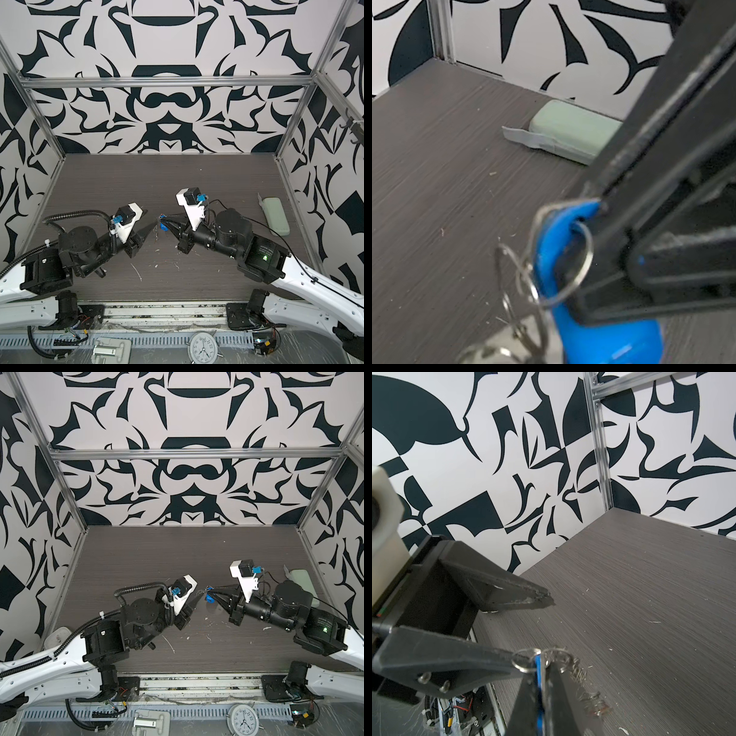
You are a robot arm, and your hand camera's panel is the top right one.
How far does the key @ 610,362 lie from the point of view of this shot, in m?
about 0.112 m
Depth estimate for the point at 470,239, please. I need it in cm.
about 57.3 cm
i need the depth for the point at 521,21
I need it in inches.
about 32.9 in
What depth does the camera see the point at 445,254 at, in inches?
about 21.8 in
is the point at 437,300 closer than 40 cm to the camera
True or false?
false
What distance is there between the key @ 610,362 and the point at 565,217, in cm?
about 3.5 cm
